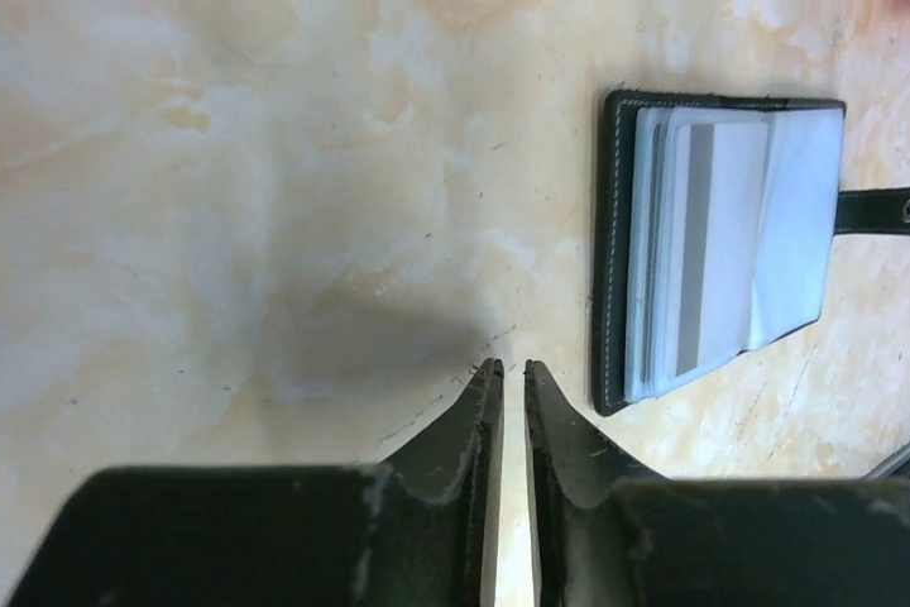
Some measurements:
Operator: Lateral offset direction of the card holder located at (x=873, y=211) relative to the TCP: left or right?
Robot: Right.
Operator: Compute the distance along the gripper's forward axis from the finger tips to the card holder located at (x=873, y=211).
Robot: 110 millimeters.
